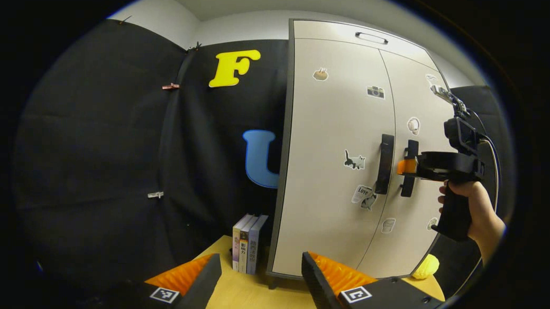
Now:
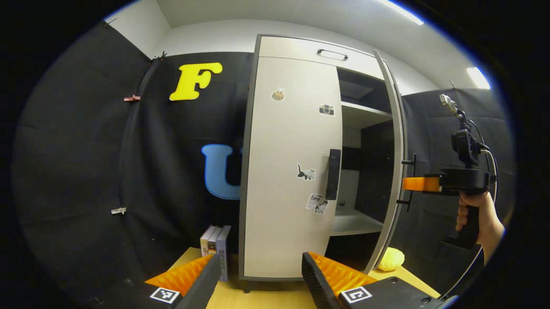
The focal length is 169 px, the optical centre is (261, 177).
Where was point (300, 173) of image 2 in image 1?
[347, 160]
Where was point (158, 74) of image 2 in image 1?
[195, 63]
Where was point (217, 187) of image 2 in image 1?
[258, 174]
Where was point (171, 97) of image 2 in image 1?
[210, 84]
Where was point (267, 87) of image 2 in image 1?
[308, 67]
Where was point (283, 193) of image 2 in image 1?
[327, 183]
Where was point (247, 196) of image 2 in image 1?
[285, 185]
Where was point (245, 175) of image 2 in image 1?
[285, 162]
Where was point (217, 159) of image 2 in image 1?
[258, 145]
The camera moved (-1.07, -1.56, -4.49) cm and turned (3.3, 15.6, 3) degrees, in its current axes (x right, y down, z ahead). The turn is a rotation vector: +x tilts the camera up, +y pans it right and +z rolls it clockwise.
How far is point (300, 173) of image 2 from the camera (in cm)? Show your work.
Match in image 1: (347, 160)
Lens distortion: too large to triangulate
Estimated depth ≈ 42.8 cm
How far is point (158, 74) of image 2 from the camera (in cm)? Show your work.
Match in image 1: (195, 63)
Lens distortion: too large to triangulate
Estimated depth ≈ 70.5 cm
